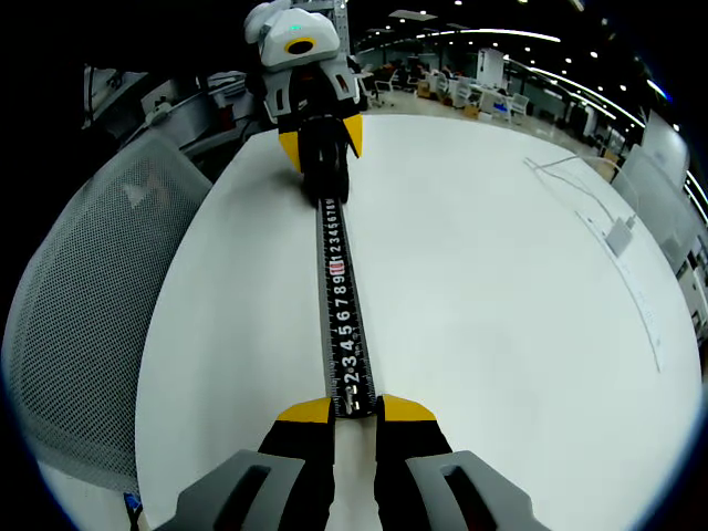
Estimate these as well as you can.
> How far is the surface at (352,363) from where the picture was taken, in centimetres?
13cm
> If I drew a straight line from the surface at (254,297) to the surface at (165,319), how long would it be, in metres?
0.10m
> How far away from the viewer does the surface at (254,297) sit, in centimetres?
17cm
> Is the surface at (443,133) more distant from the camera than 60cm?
no
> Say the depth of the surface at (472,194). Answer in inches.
9in
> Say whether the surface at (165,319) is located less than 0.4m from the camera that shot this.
yes
